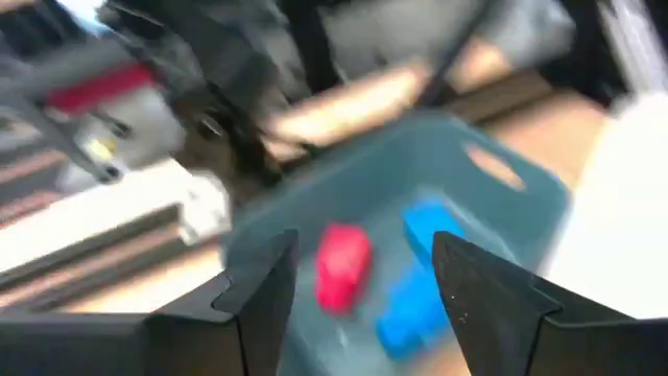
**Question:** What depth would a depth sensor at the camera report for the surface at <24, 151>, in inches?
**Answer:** 94.4 inches.

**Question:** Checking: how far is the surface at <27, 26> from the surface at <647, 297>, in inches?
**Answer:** 104.0 inches.

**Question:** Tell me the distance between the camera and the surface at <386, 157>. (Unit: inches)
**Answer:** 11.0 inches.

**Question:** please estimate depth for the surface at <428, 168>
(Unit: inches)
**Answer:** 11.5 inches.

